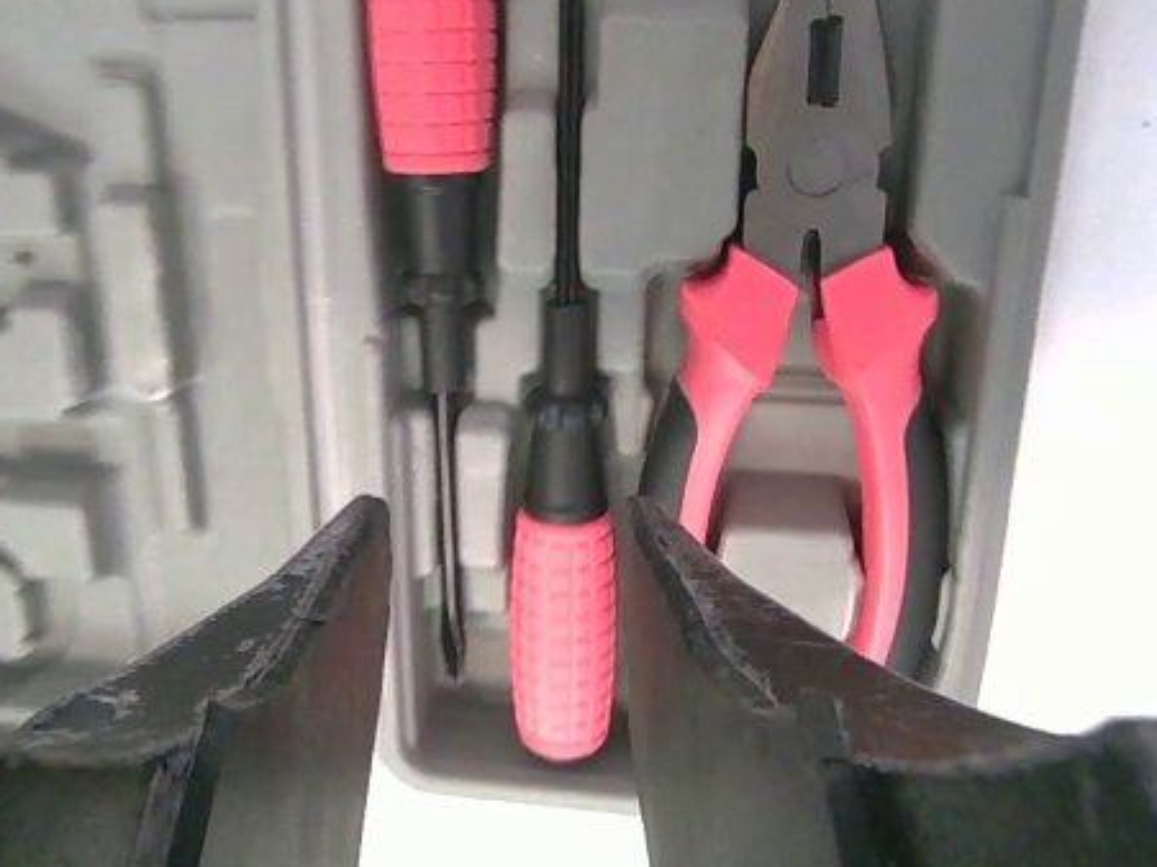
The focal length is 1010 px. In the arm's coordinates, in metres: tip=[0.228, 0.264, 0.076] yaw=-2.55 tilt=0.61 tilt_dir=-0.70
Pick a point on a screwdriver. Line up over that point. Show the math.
Screwdriver: at (565, 619)
Going straight down, the gripper lands at: (545, 417)
Error right in the picture ≈ 0.006 m
Error up in the picture ≈ -0.040 m
Picture right, in the arm's axes = (cos(yaw), sin(yaw)) = (cos(-2.55), sin(-2.55)) = (-0.830, -0.558)
Picture up, in the arm's axes = (-sin(yaw), cos(yaw)) = (0.558, -0.830)
Move = error right × picture right + error up × picture up = 0.006 × (-0.830, -0.558) + (-0.040) × (0.558, -0.830) = (-0.027, 0.030) m
Goal = tip + move = (0.228, 0.264) + (-0.027, 0.030) = (0.201, 0.294) m
Length of the move = √((-0.027)² + 0.030²) = 0.040 m
Lined up to begin with (within 0.02 m)? 0.040 ≥ 0.02, so no
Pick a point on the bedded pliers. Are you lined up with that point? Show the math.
Bedded pliers: at (809, 234)
Going straight down, the gripper lands at: (545, 417)
Error right in the picture ≈ 0.046 m
Error up in the picture ≈ 0.036 m
Picture right, in the arm's axes = (cos(yaw), sin(yaw)) = (cos(-2.55), sin(-2.55)) = (-0.830, -0.558)
Picture up, in the arm's axes = (-sin(yaw), cos(yaw)) = (0.558, -0.830)
Move = error right × picture right + error up × picture up = 0.046 × (-0.830, -0.558) + 0.036 × (0.558, -0.830) = (-0.018, -0.056) m
Goal = tip + move = (0.228, 0.264) + (-0.018, -0.056) = (0.210, 0.208) m
Length of the move = √((-0.018)² + (-0.056)²) = 0.059 m
Lined up (within 0.02 m)? 0.059 ≥ 0.02, so no
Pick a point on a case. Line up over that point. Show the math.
Case: at (34, 29)
Going straight down, the gripper lands at: (545, 417)
Error right in the picture ≈ -0.108 m
Error up in the picture ≈ 0.071 m
Picture right, in the arm's axes = (cos(yaw), sin(yaw)) = (cos(-2.55), sin(-2.55)) = (-0.830, -0.558)
Picture up, in the arm's axes = (-sin(yaw), cos(yaw)) = (0.558, -0.830)
Move = error right × picture right + error up × picture up = -0.108 × (-0.830, -0.558) + 0.071 × (0.558, -0.830) = (0.129, 0.001) m
Goal = tip + move = (0.228, 0.264) + (0.129, 0.001) = (0.357, 0.265) m
Length of the move = √(0.129² + 0.001²) = 0.129 m
Lined up to begin with (within 0.02 m)? 0.129 ≥ 0.02, so no
